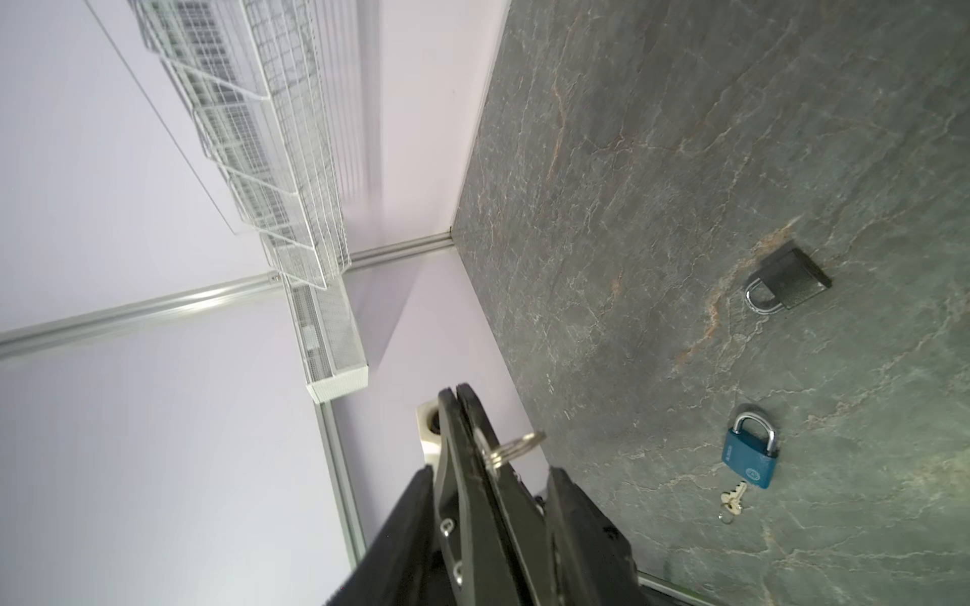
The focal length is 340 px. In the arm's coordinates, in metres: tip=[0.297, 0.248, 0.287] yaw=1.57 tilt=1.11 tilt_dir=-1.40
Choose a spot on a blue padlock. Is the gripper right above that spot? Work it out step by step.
Blue padlock: at (749, 455)
Spot straight below the gripper: (908, 252)
Offset right in the image ≈ -0.001 m
Offset up in the image ≈ -0.184 m
Image right, in the arm's axes = (cos(yaw), sin(yaw)) = (cos(1.57), sin(1.57)) = (0.001, 1.000)
Image up, in the arm's axes = (-sin(yaw), cos(yaw)) = (-1.000, 0.001)
Move = offset right × image right + offset up × image up = -0.001 × (0.001, 1.000) + (-0.184) × (-1.000, 0.001) = (0.184, -0.001) m
Goal = tip + move = (0.297, 0.248) + (0.184, -0.001) = (0.481, 0.247) m
Length of the move = √(0.184² + (-0.001)²) = 0.184 m
Lined up (within 0.02 m)? 0.184 ≥ 0.02, so no
